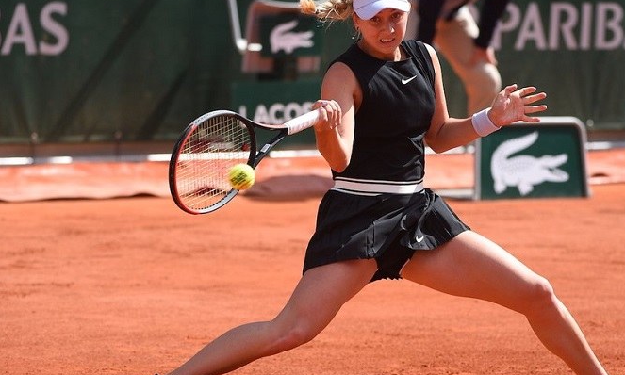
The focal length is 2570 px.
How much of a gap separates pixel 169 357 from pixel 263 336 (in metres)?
2.23

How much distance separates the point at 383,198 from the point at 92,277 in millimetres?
5124

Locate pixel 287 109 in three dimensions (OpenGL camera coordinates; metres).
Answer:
(-0.20, 0.62, -20.44)

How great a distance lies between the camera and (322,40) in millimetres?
21036

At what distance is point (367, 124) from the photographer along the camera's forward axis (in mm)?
8074

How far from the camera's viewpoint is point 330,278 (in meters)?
7.83

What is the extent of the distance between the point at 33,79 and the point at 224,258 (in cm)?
666

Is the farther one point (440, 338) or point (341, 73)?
point (440, 338)

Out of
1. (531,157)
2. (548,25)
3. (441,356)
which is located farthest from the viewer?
(548,25)

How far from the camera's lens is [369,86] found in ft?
26.2

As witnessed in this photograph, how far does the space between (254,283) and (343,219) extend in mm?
4813

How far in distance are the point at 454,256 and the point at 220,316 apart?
137 inches

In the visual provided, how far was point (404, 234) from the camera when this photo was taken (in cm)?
798

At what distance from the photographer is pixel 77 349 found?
1019cm

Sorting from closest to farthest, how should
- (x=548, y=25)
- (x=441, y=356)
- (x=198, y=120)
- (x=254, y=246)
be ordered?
1. (x=198, y=120)
2. (x=441, y=356)
3. (x=254, y=246)
4. (x=548, y=25)

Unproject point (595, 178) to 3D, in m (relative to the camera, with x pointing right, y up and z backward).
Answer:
(2.18, 0.07, -19.82)

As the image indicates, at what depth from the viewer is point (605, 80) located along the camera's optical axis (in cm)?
2319

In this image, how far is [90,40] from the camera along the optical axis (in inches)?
806

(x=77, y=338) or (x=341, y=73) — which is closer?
(x=341, y=73)

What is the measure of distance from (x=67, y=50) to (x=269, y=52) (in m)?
1.60

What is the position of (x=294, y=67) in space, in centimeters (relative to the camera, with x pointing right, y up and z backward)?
(-14, 95, -2042)

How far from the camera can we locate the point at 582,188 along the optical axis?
17952 mm

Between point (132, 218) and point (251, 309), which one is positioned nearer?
point (251, 309)
